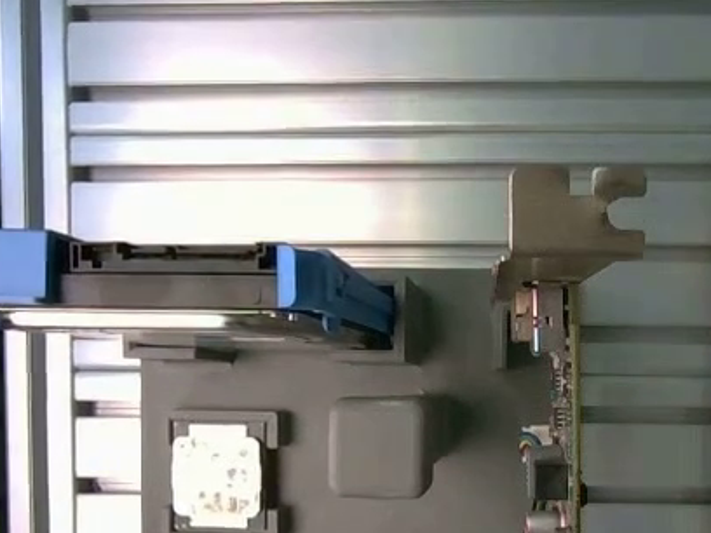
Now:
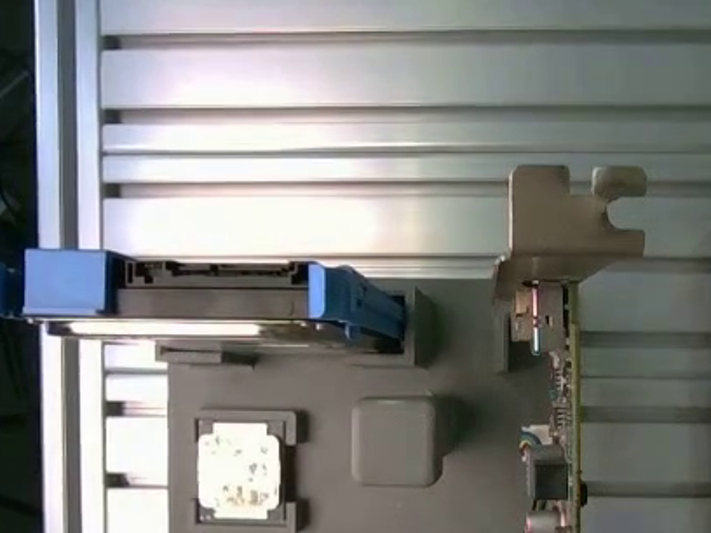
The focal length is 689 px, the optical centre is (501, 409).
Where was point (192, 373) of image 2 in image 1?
[166, 370]
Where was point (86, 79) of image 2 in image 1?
[51, 52]
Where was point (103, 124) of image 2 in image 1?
[71, 102]
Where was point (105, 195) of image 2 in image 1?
[73, 179]
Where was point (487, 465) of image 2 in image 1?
[484, 470]
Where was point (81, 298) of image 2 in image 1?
[17, 285]
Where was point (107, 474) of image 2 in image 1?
[77, 479]
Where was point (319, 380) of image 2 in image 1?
[303, 378]
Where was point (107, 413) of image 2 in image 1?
[76, 413]
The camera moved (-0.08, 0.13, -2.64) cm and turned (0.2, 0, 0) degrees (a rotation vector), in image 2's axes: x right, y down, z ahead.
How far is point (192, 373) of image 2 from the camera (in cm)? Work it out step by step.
In image 1: (166, 370)
Lens distortion: small
Corrected for the turn = (166, 370) rotated by (-0.2, 0, 0) degrees = (166, 372)
Disparity in x = 166 - 192 = -26 px
Pixels from centre = 166 - 501 = -335 px
Depth = (focal length * move right - pixels from centre * move ahead) / disparity = (689 * (-0.08) - (-335) * (-2.64)) / (-26) = (-55.12 - 884.4) / (-26) = -939.52 / (-26) = 36.1 cm
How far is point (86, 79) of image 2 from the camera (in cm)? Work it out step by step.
In image 1: (51, 52)
Lens distortion: small
Corrected for the turn = (51, 52) rotated by (-0.2, 0, 0) degrees = (52, 55)
Disparity in x = 52 - 86 = -34 px
Pixels from centre = 52 - 501 = -449 px
Depth = (focal length * move right - pixels from centre * move ahead) / disparity = (689 * (-0.08) - (-449) * (-2.64)) / (-34) = (-55.12 - 1185.36) / (-34) = -1240.48 / (-34) = 36.5 cm
